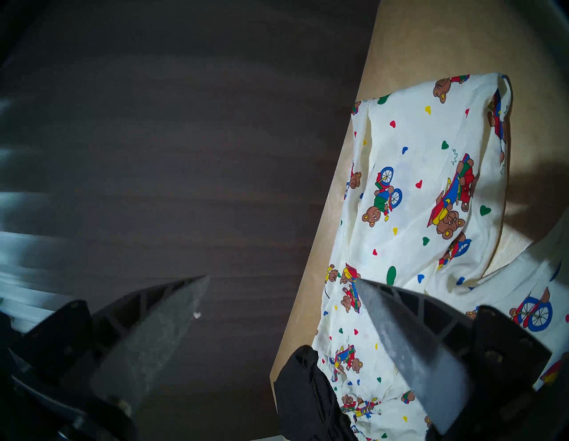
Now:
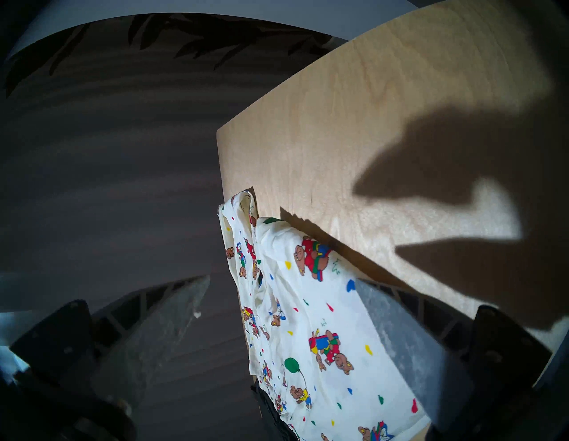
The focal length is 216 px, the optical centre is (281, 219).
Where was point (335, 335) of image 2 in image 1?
out of view
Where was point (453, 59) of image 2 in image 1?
out of view
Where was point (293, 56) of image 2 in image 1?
out of view
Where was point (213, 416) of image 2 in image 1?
[211, 344]
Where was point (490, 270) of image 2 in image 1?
on the gripper
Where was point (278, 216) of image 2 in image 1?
out of view
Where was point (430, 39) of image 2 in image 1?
out of view
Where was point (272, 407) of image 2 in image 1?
[328, 396]
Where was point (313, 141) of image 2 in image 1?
out of view
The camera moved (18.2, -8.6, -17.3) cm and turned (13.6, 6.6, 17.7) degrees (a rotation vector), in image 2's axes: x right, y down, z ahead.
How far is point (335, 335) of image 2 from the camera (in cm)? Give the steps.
In image 1: out of view, so can't triangulate
Depth ≈ 19.8 cm
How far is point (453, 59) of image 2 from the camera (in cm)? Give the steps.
In image 1: out of view, so can't triangulate
Depth ≈ 7.8 cm
